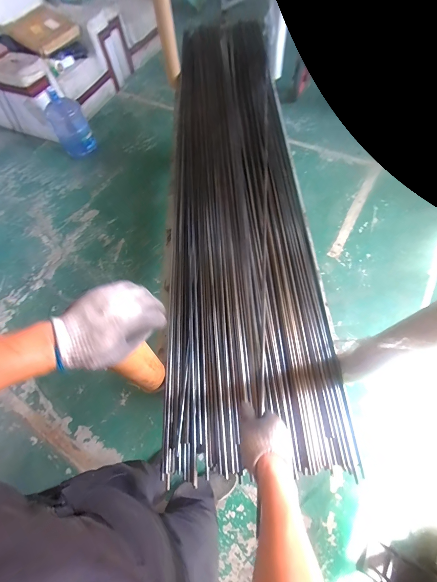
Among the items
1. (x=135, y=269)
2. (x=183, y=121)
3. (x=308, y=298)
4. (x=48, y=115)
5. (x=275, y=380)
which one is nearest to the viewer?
(x=275, y=380)

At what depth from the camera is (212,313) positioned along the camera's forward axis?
90.5cm

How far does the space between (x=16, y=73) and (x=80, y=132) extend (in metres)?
0.446

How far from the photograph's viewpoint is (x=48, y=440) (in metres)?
1.314

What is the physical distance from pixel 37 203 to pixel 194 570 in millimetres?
2342

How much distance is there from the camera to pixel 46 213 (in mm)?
1977

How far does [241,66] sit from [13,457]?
2.282 m

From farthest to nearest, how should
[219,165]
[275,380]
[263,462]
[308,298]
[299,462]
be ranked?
1. [219,165]
2. [308,298]
3. [275,380]
4. [299,462]
5. [263,462]

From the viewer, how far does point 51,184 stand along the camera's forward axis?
207.9 centimetres

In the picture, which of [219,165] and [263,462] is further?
[219,165]

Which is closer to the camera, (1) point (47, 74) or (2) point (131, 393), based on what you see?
(2) point (131, 393)

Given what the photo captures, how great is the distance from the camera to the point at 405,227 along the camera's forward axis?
177.4 cm

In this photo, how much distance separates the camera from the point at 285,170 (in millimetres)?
1135

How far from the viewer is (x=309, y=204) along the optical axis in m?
1.872

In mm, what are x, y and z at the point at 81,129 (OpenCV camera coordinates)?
(-1021, -1197, 2002)

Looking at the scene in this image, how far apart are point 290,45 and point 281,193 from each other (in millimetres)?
1759

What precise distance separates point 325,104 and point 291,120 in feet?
1.112

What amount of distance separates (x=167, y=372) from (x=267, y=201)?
729 millimetres

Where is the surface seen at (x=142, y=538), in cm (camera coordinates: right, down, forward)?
(-9.7, 31.7, 34.5)

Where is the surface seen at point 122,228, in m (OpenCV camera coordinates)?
(-0.661, -0.434, 1.866)

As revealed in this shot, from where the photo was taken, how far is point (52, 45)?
6.057ft

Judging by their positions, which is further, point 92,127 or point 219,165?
point 92,127

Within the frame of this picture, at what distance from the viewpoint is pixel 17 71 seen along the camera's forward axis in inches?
69.25
